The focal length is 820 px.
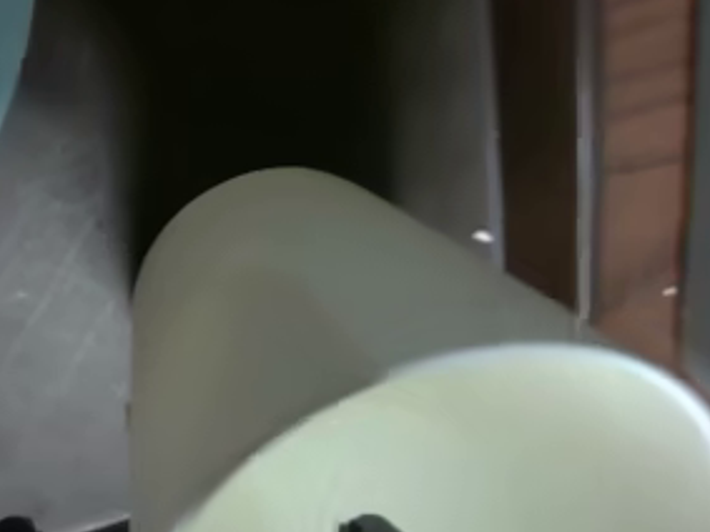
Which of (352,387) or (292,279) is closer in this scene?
(352,387)

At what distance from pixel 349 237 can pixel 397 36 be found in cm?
5.3

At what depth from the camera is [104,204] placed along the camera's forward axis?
15.0 centimetres

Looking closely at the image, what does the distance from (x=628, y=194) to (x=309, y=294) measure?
0.360ft

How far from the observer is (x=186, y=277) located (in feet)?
0.429

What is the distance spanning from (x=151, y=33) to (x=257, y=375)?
2.94 inches

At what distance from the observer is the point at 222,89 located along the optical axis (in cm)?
14.8

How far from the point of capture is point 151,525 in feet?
0.294

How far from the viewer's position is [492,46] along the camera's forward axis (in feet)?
0.538

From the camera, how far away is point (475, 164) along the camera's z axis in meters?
0.175

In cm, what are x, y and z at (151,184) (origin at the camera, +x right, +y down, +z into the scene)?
(-3.9, -1.6, 15.1)

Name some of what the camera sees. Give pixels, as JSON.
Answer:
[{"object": "small white cup", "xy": [430, 495]}]

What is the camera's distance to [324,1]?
0.149m

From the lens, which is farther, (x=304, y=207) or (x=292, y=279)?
(x=304, y=207)

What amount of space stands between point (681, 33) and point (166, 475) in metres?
0.139

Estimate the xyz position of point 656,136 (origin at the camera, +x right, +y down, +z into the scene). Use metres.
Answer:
(0.061, -0.027, 0.187)

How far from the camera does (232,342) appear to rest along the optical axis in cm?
10.3
